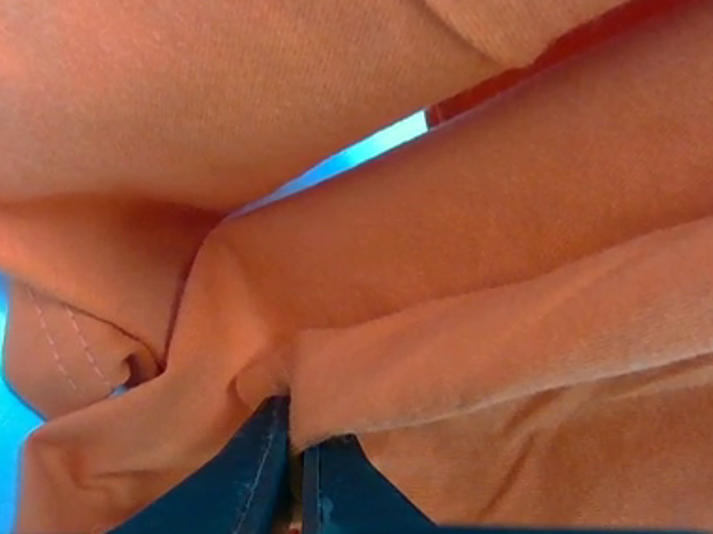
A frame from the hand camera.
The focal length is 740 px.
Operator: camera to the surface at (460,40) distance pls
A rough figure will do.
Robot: 4 in
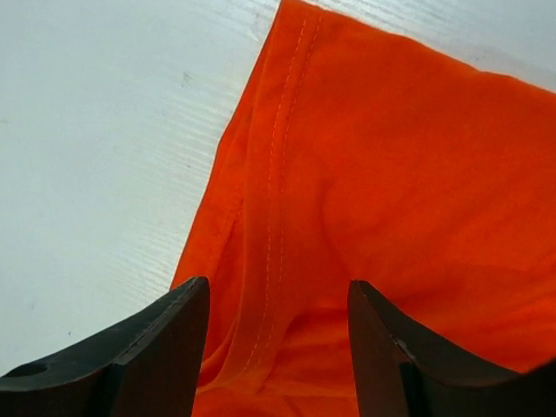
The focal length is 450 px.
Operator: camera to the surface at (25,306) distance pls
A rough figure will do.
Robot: 10 in
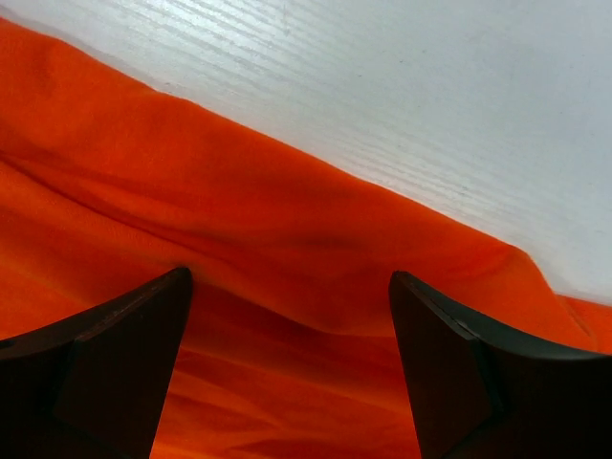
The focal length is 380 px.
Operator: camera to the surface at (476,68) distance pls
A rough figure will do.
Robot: 6 in
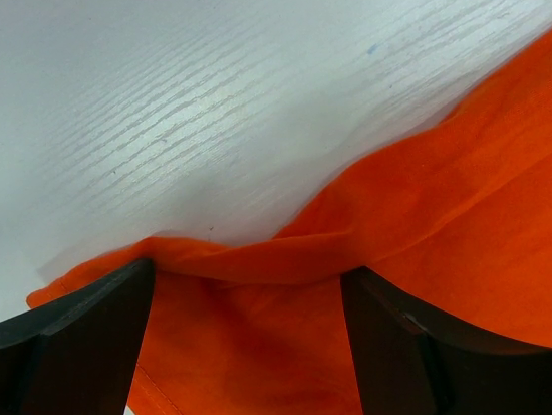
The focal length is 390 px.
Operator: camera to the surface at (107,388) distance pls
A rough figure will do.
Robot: 4 in
